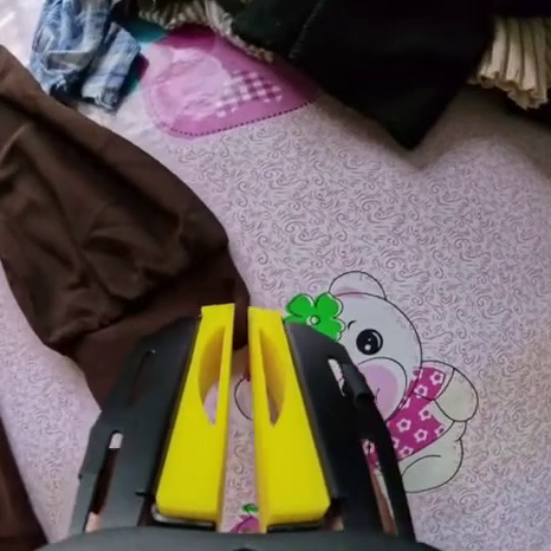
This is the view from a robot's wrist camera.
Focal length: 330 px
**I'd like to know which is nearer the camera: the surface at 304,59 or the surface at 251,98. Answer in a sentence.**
It looks like the surface at 304,59 is nearer.

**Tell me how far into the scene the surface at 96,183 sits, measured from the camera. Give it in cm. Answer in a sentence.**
It's 21.5 centimeters away.

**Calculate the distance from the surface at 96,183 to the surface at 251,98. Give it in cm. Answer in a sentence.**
It's about 13.5 centimeters.

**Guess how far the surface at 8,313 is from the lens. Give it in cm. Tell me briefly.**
21.0 centimeters, roughly.

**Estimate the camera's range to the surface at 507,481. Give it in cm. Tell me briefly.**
Depth: 17.6 centimeters.

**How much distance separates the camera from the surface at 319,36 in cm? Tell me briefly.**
Close to 19.4 centimeters.

